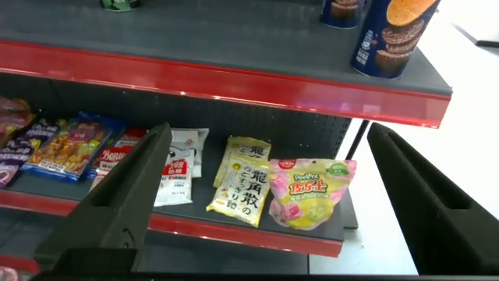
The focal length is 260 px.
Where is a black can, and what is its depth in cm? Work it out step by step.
Position in the image: (398, 19)
Endpoints: (365, 19), (415, 44)
Span in pixels = sqrt((415 - 365)**2 + (44 - 19)**2) = 56 px
True span ~ 6.1 cm
Depth = focal length * true span / span in pixels = 260 * 6.1 / 56 = 28.3 cm
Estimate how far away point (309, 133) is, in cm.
79.3
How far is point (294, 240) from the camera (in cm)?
62.2
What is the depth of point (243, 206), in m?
0.63
